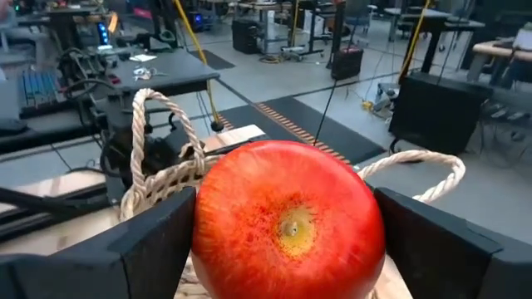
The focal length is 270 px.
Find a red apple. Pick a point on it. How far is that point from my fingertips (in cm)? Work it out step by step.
Where the fingertips would meet: pixel (290, 197), depth ≈ 10.9 cm
Red apple: pixel (288, 242), depth ≈ 8.6 cm
Forward = object depth - fingertip depth = 8.6 - 10.9 = -2.3 cm
Right of the fingertips ≈ -0.3 cm
Down from the fingertips ≈ 1.0 cm
Total distance = √(forward² + right² + down²) = √((-2.3)² + (-0.3)² + 1.0²) = 2.5 cm
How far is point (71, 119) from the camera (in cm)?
81.3
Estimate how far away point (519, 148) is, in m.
2.342
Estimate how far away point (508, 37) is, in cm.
209.7
